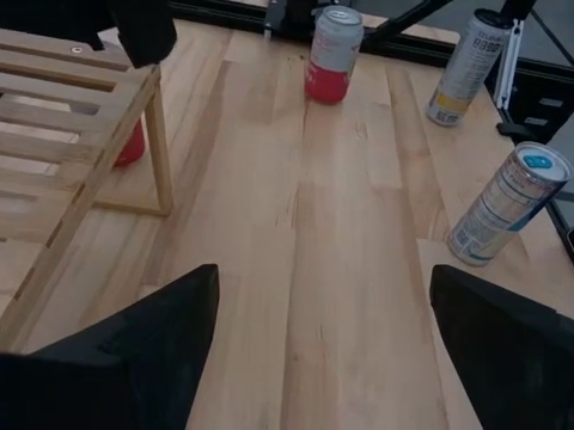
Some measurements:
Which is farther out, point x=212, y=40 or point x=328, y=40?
point x=212, y=40
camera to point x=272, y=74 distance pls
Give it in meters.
0.631 m
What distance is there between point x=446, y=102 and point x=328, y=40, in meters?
0.205 m
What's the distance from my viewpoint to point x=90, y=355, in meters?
0.058 m
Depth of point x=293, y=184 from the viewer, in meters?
0.471 m
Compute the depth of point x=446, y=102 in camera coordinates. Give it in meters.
0.577 m
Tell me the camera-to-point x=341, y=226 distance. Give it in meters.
0.438 m
